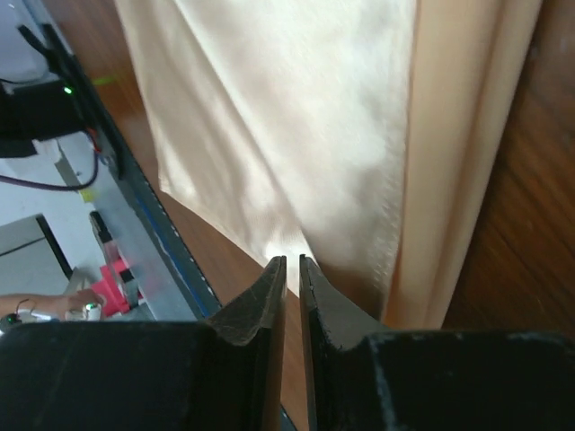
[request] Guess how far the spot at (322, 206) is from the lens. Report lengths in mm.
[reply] 138 mm
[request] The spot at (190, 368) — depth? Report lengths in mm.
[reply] 35 mm
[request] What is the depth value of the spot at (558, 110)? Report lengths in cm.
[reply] 7.3 cm
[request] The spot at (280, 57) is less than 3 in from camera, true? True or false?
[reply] false
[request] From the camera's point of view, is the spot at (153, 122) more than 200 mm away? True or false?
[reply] true
